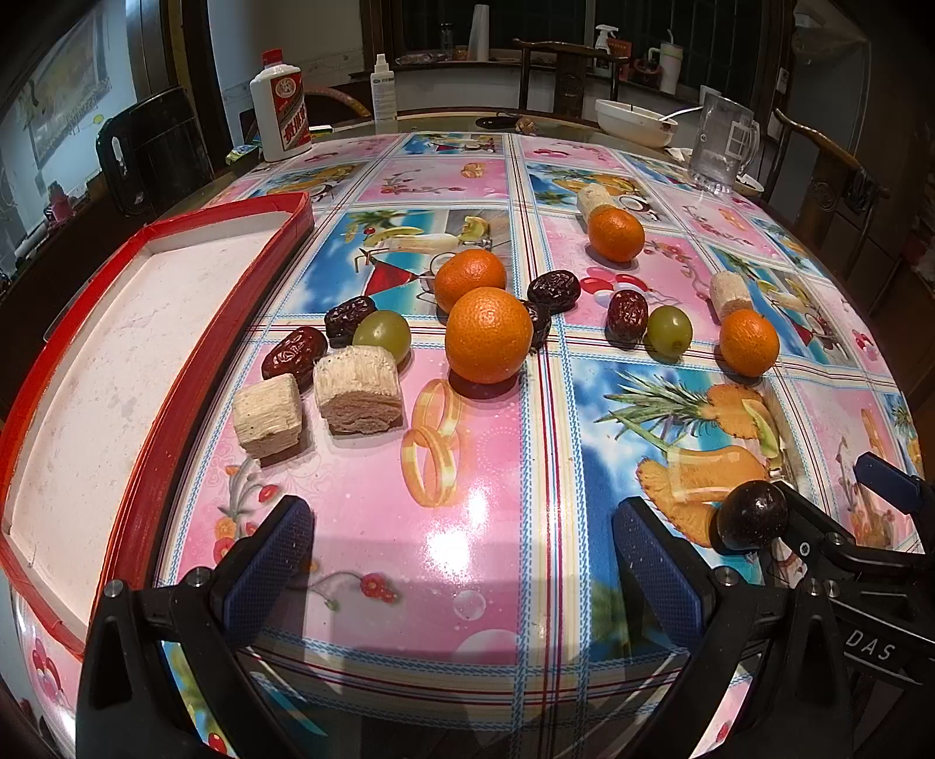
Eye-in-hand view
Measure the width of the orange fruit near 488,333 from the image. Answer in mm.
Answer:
30 mm
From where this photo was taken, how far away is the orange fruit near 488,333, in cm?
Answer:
12.1 cm
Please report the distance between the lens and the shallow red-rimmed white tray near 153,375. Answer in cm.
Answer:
14.4 cm
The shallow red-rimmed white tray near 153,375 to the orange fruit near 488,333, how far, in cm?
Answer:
18.1 cm
